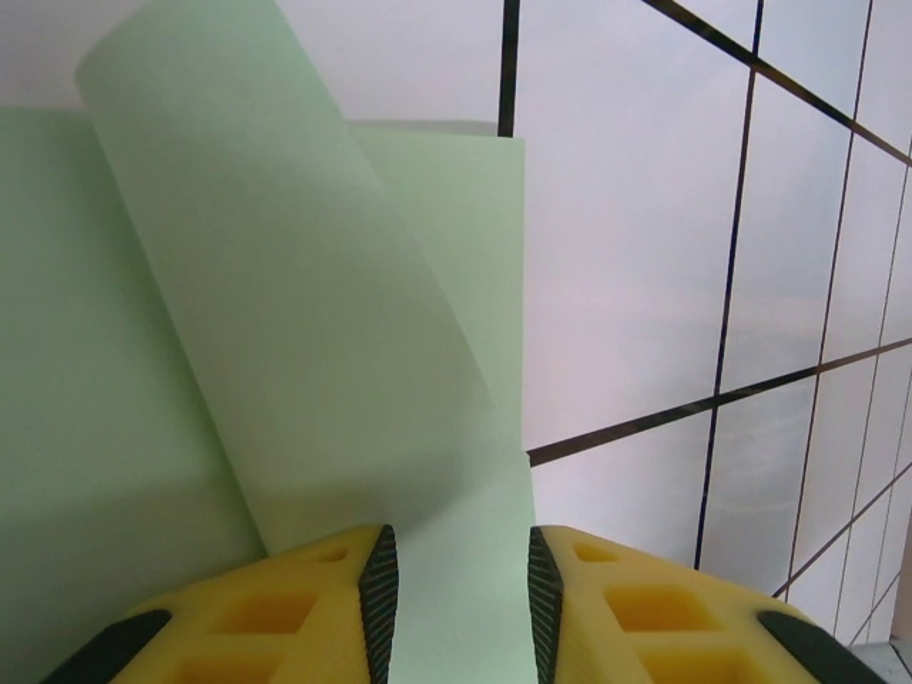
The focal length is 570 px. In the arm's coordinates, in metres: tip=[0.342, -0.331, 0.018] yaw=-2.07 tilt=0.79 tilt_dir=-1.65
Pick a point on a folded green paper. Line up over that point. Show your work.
Folded green paper: pixel (329, 358)
Going straight down, the gripper lands at: (403, 517)
Error right in the picture ≈ -0.014 m
Error up in the picture ≈ 0.032 m
Picture right, in the arm's axes = (cos(yaw), sin(yaw)) = (cos(-2.07), sin(-2.07)) = (-0.479, -0.878)
Picture up, in the arm's axes = (-sin(yaw), cos(yaw)) = (0.878, -0.479)
Move = error right × picture right + error up × picture up = -0.014 × (-0.479, -0.878) + 0.032 × (0.878, -0.479) = (0.035, -0.003) m
New position = tip + move = (0.342, -0.331) + (0.035, -0.003) = (0.377, -0.334) m
Distance to move = √(0.035² + (-0.003)²) = 0.035 m
Lined up to begin with (within 0.02 m)? 0.035 ≥ 0.02, so no
